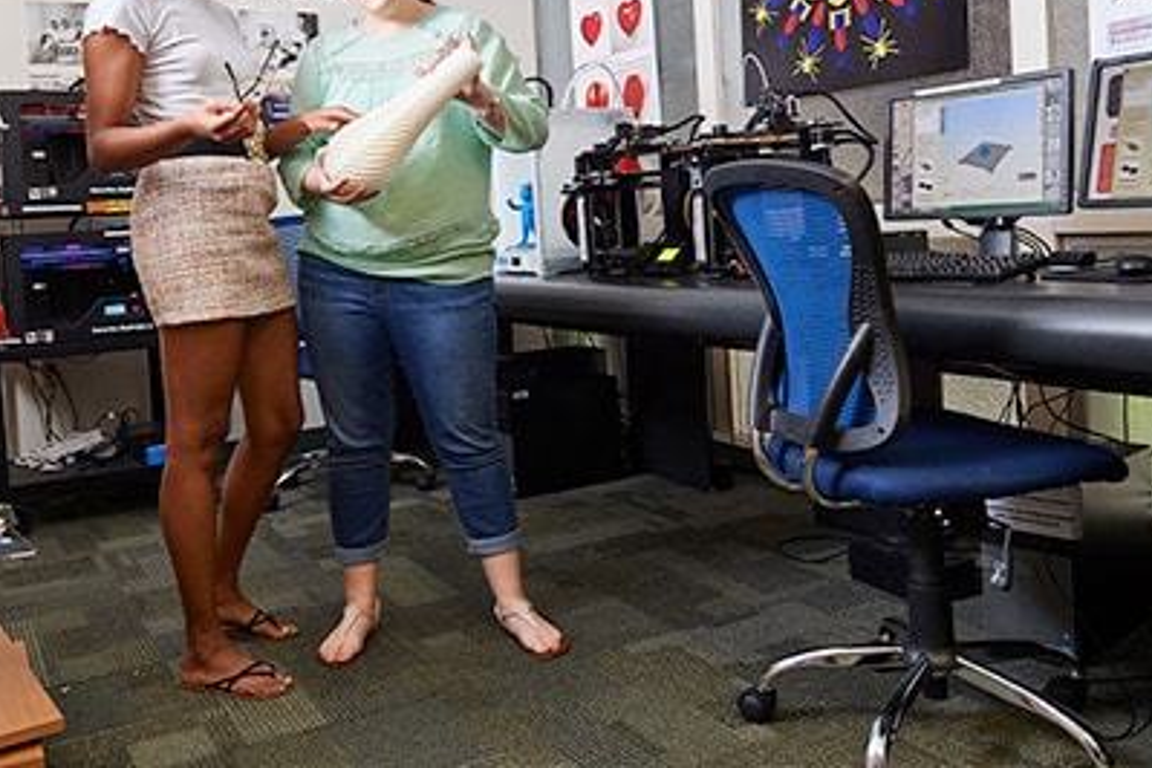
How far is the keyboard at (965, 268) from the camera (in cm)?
168.5
